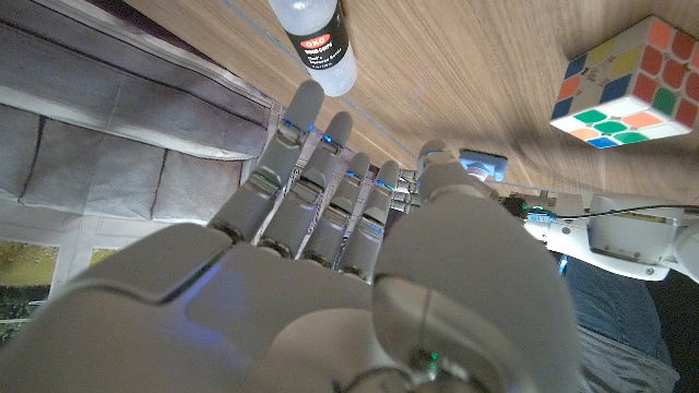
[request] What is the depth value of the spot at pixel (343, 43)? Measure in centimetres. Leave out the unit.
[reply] 25.7
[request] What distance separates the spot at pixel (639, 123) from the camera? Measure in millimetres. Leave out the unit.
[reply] 174
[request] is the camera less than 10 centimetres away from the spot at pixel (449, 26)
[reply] No
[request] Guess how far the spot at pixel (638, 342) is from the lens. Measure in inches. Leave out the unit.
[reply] 32.0
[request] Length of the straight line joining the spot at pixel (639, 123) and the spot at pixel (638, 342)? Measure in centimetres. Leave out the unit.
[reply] 110.0
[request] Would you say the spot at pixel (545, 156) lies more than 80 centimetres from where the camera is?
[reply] No
